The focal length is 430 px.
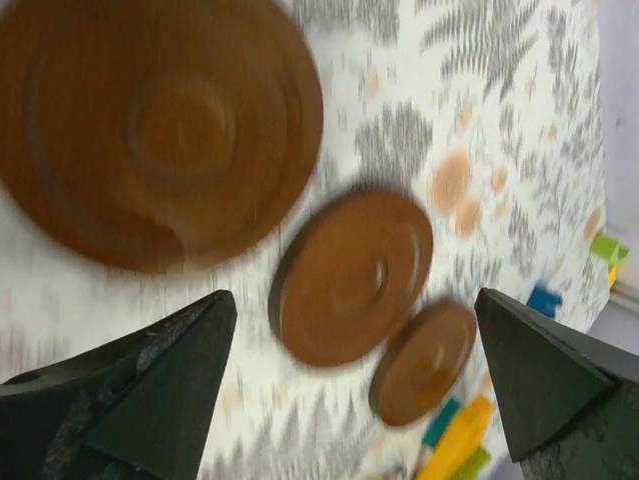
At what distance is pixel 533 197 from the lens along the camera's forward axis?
34.3 cm

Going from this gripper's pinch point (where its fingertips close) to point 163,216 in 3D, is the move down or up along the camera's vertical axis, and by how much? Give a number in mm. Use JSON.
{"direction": "up", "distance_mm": 28}

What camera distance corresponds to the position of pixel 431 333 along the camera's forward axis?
0.992 ft

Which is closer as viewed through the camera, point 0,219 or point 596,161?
point 0,219

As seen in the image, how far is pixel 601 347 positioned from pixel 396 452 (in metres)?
0.320

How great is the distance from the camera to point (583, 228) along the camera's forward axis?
0.445 m

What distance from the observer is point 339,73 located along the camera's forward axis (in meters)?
0.187

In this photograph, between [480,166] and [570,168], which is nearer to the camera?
[480,166]

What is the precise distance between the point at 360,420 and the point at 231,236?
0.196m

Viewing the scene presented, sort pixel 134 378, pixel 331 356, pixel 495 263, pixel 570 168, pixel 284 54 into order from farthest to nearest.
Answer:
pixel 570 168 > pixel 495 263 > pixel 331 356 > pixel 284 54 > pixel 134 378

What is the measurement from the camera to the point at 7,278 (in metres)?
0.142

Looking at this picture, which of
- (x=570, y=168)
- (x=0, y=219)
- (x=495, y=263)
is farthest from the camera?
(x=570, y=168)

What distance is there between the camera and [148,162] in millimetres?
148

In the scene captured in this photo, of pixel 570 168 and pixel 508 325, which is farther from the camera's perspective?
pixel 570 168

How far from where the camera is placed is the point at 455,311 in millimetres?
312

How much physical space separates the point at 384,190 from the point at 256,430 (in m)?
0.149

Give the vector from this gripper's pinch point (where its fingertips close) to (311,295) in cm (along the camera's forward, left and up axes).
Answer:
(6.6, 1.6, -0.7)

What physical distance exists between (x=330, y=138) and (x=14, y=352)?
0.143 meters

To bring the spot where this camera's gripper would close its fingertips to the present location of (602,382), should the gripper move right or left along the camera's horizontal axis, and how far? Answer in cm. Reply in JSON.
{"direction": "right", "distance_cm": 3.6}

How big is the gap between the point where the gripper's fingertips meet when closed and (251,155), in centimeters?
6.7

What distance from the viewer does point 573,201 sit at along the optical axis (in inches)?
15.67

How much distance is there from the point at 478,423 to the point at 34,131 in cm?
36.4

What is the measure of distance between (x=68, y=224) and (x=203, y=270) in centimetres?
4.9

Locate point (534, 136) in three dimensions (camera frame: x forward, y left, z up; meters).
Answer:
(0.308, -0.160, 0.077)

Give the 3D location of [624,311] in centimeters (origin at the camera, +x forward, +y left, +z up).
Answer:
(63.1, -47.8, -11.2)

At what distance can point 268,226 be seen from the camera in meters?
0.182

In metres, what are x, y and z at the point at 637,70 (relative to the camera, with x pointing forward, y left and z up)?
(0.335, -0.264, 0.141)
